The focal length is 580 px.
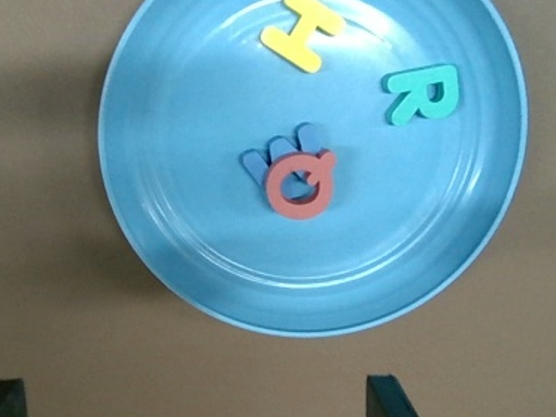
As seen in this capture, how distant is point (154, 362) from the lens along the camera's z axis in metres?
0.32

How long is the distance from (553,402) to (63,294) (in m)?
0.29

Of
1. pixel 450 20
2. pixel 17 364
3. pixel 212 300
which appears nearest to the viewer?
pixel 450 20

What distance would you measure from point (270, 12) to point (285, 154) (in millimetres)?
67

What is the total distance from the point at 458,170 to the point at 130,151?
6.36 inches

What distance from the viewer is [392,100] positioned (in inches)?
11.19

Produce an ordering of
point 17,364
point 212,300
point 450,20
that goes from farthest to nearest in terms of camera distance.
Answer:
1. point 17,364
2. point 212,300
3. point 450,20

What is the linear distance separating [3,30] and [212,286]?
0.16m

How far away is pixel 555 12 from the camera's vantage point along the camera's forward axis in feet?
0.93

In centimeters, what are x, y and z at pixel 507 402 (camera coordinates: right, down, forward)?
(13.2, 11.2, 35.0)

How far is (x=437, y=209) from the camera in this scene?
0.30 meters

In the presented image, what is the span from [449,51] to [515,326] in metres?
0.16

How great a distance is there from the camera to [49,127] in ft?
0.91

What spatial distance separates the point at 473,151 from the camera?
0.950ft

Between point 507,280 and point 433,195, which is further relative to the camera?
point 507,280

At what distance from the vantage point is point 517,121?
0.894 ft

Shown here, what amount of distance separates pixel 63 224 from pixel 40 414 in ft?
0.39

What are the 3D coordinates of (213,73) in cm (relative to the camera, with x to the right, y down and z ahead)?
(-3.1, -6.5, 27.2)

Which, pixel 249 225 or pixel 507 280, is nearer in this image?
pixel 249 225

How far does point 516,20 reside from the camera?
0.927 feet

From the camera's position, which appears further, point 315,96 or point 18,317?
point 18,317

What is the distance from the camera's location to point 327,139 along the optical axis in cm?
28.7

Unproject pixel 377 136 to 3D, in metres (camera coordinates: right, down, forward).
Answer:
(0.049, -0.036, 0.289)
